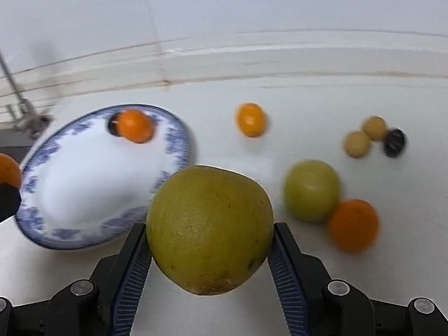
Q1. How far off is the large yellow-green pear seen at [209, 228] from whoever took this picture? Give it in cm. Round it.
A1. The depth is 9 cm.

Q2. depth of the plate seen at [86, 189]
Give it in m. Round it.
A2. Around 0.30 m.

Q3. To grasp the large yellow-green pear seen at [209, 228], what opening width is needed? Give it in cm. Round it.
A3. About 5 cm, judging by the image.

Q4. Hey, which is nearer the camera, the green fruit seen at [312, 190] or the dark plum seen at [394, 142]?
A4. Looks like the green fruit.

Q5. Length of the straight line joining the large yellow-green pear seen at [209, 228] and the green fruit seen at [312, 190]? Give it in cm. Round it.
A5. I get 14 cm.

